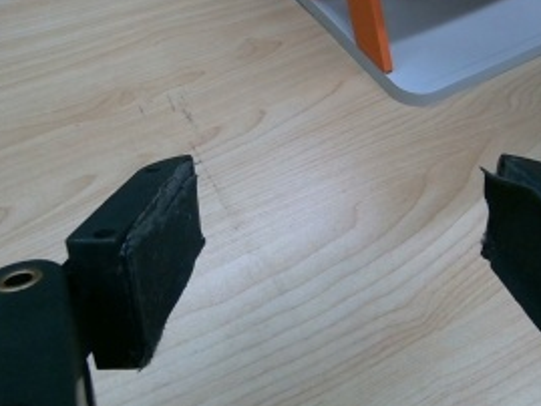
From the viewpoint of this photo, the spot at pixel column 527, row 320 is 21.5 centimeters away.
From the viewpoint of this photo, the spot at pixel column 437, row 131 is 28.8 centimeters away.
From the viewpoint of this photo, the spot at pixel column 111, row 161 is 28.7 centimeters away.
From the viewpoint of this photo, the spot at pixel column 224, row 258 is 24.5 centimeters away.
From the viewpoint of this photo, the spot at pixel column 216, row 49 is 34.4 centimeters away.
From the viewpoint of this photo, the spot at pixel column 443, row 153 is 27.8 centimeters away.
